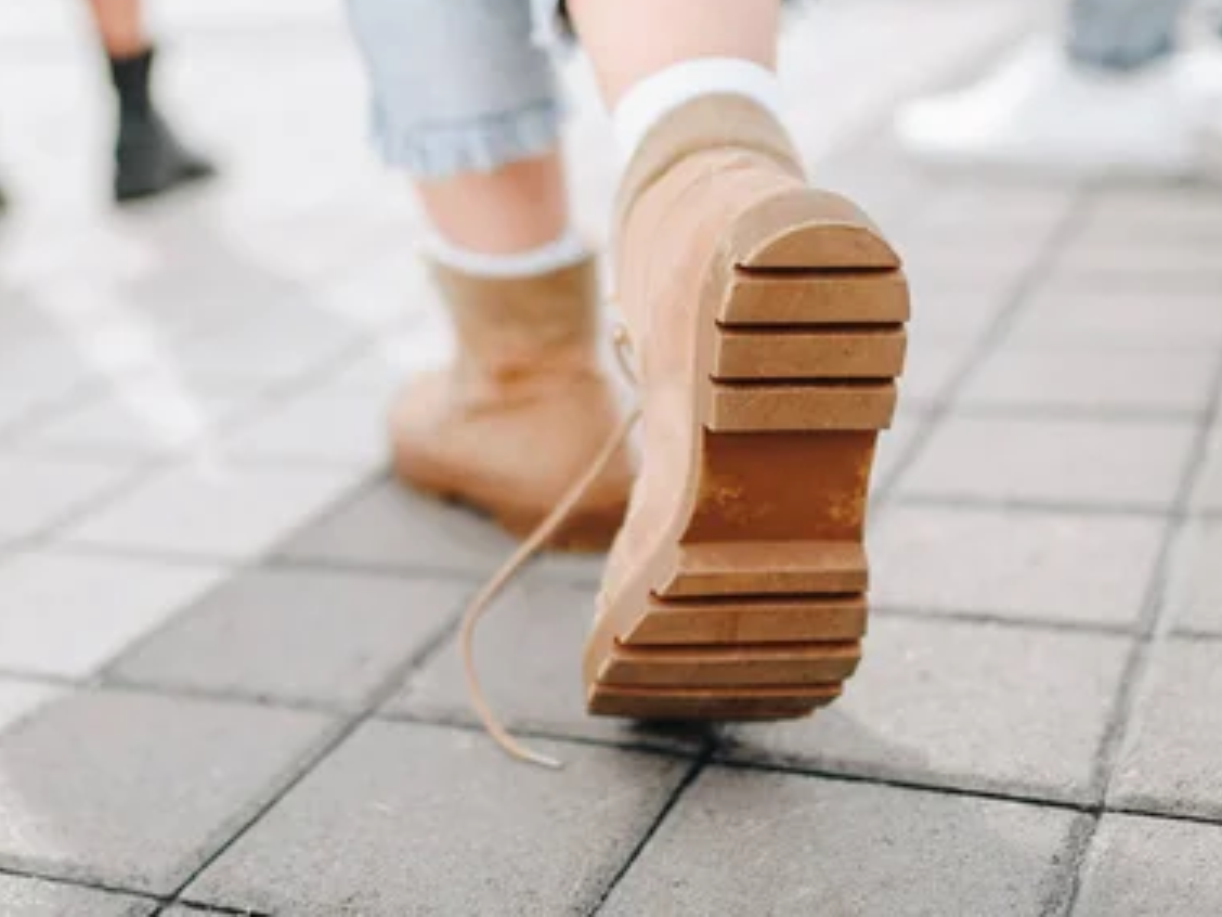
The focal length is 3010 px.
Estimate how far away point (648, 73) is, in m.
1.320
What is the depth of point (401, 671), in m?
1.418
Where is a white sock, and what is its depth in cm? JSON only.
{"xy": [684, 92], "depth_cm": 130.5}
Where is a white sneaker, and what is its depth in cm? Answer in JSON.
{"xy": [1061, 118], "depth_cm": 233.2}
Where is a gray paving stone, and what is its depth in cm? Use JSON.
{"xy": [115, 788], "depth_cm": 132.7}
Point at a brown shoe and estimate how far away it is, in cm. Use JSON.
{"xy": [742, 424], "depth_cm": 118.0}
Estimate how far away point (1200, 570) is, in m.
1.430
